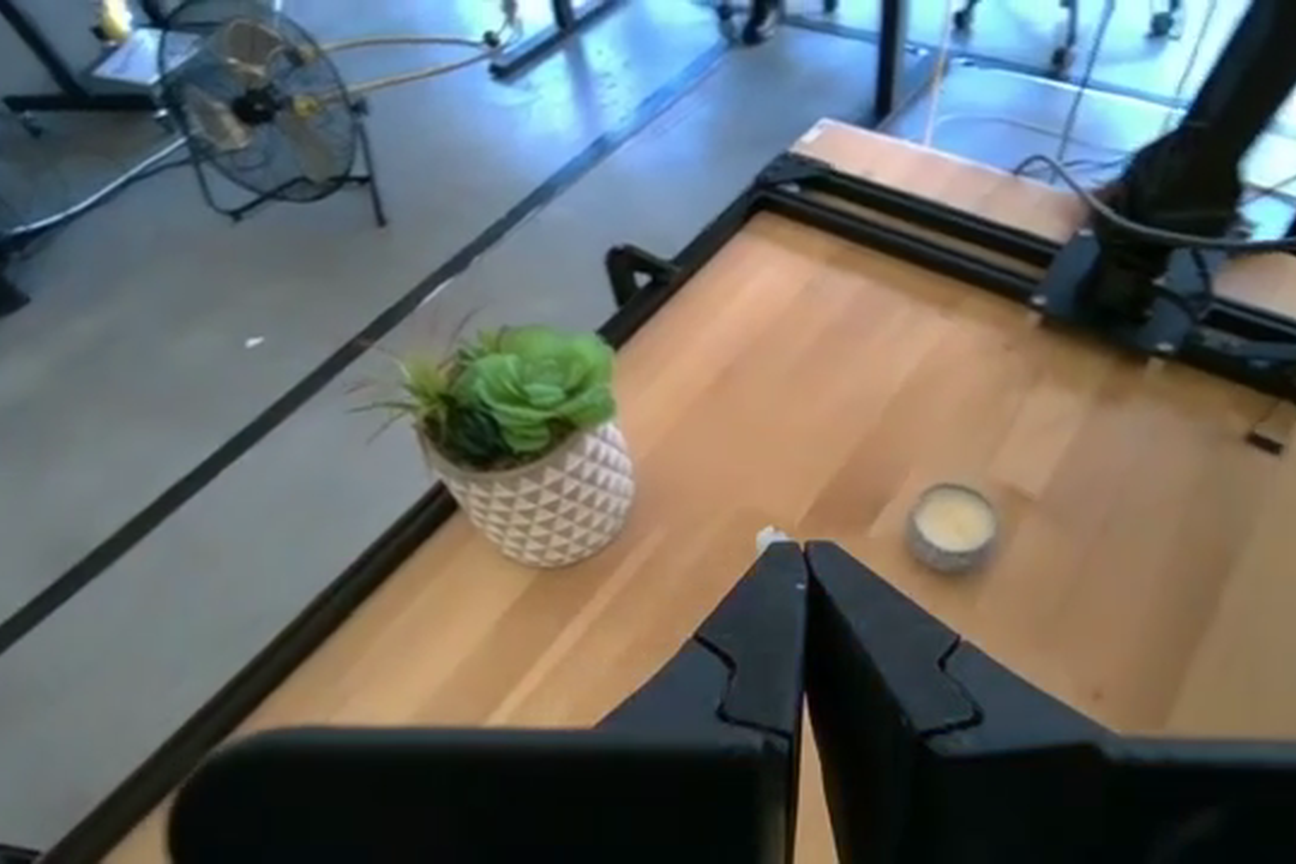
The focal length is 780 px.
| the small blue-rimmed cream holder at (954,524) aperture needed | 2.5 inches |
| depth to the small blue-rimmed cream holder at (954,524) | 21.7 inches |
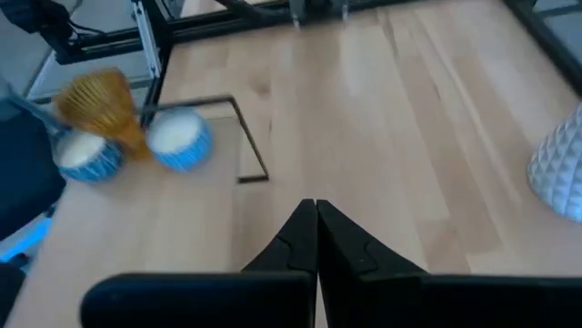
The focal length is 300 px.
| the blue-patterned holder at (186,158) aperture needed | 2.6 inches |
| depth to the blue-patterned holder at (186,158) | 11.5 inches |
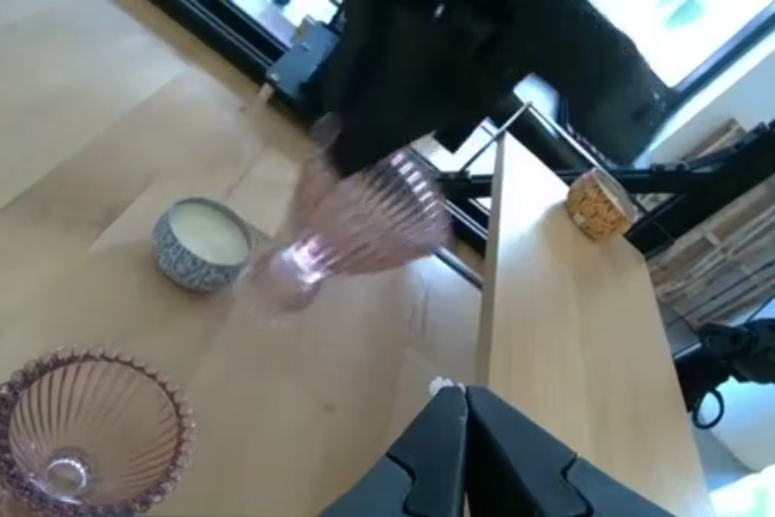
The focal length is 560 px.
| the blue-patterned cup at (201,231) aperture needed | 2.2 inches |
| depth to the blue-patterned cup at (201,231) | 14.2 inches |
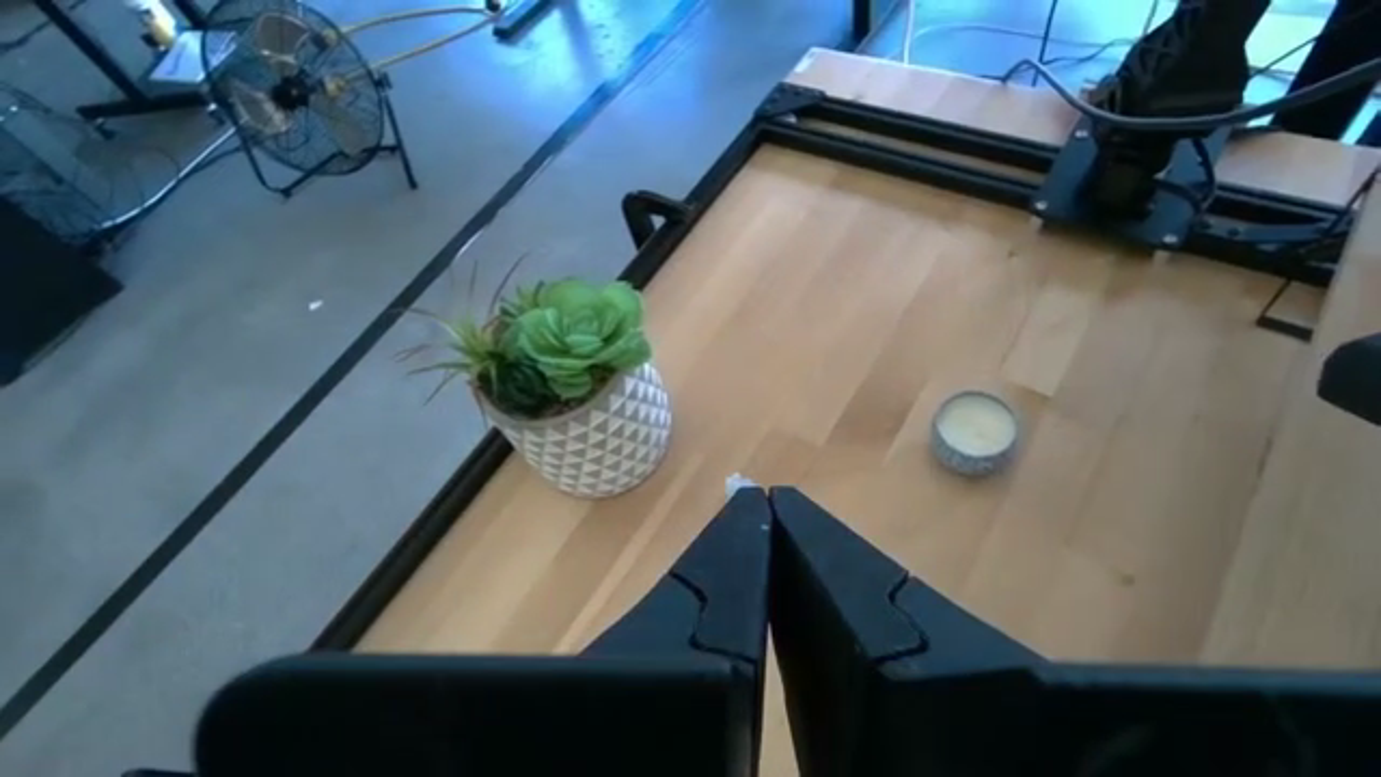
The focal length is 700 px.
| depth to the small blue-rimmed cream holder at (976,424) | 20.6 inches |
